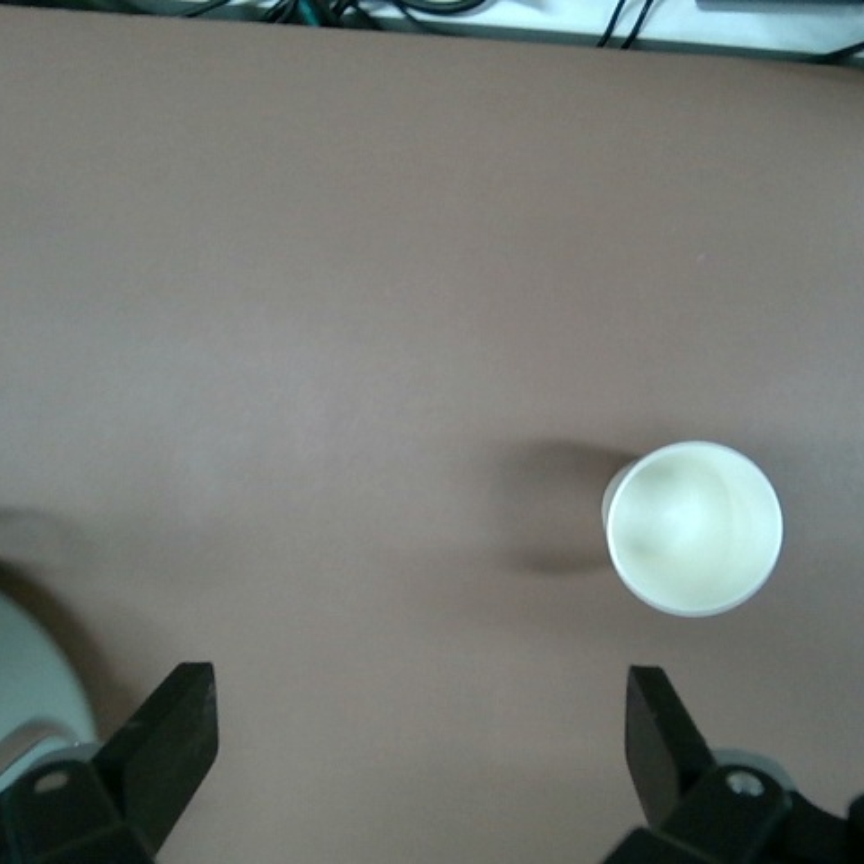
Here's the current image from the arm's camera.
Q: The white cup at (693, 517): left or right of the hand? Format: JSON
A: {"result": "right"}
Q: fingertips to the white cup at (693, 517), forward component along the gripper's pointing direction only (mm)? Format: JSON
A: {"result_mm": 215}
